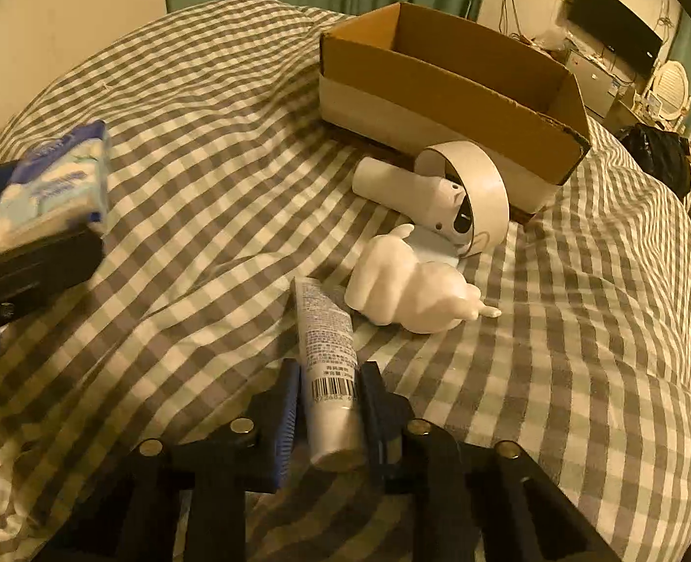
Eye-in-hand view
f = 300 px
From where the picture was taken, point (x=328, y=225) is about 20.4 cm away.
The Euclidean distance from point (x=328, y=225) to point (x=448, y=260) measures 8.4 cm.
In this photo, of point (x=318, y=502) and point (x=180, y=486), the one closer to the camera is point (x=180, y=486).
